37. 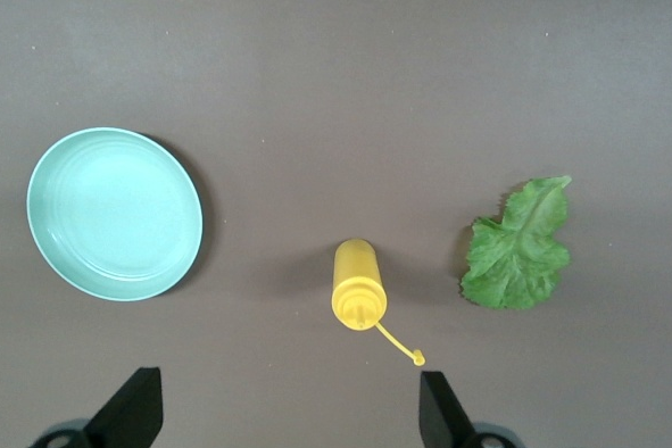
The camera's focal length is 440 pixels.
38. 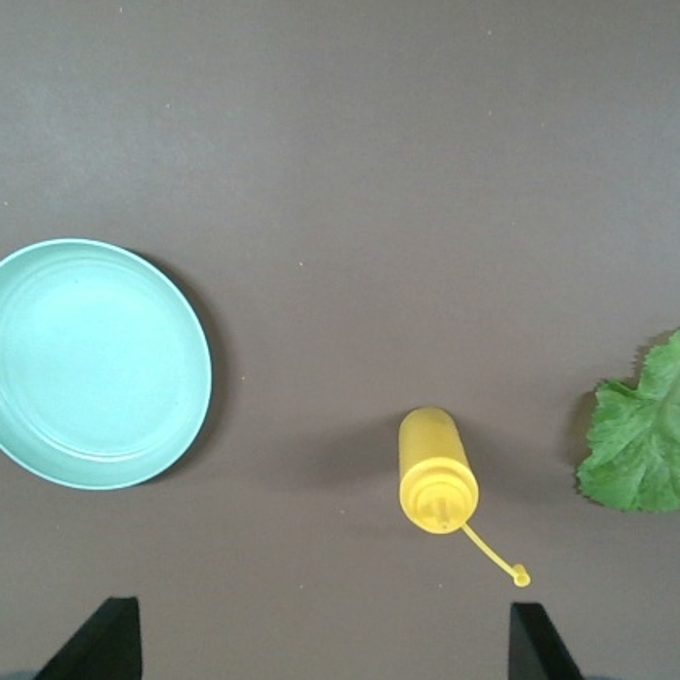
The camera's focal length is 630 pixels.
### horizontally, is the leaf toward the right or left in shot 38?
Right.

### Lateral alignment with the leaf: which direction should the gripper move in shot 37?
Right.

